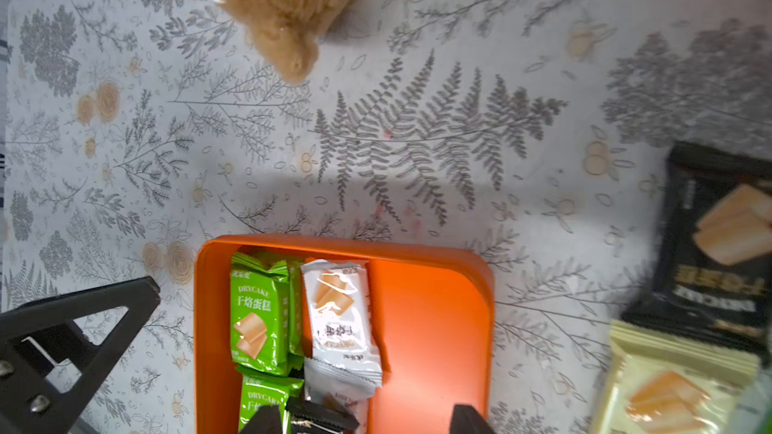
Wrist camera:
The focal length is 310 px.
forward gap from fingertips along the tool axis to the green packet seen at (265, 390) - 9.1 centimeters.
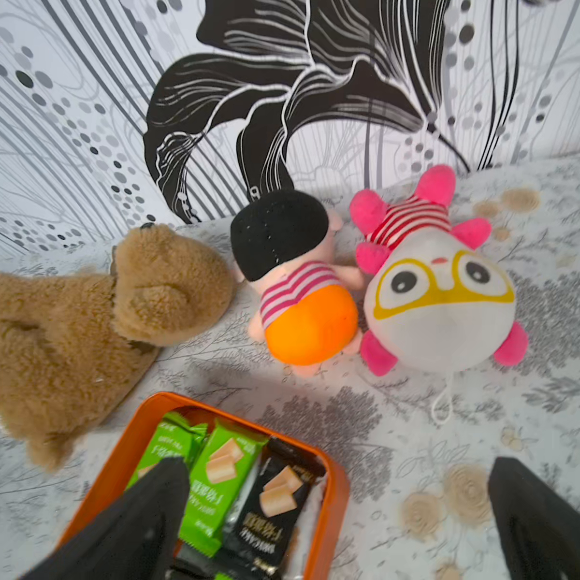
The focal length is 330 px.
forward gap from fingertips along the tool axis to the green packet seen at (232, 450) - 12.0 centimeters.
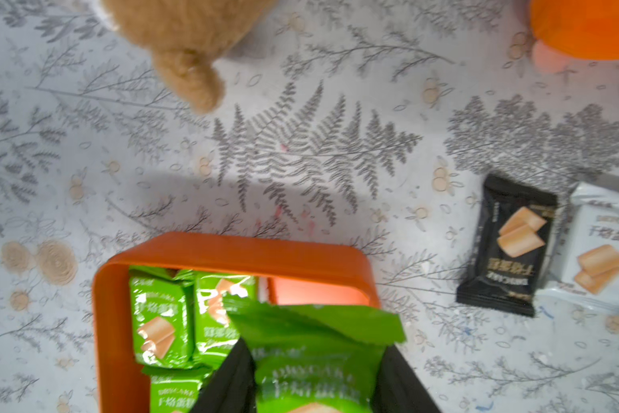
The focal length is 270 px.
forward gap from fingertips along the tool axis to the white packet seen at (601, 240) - 8.7 centimeters.
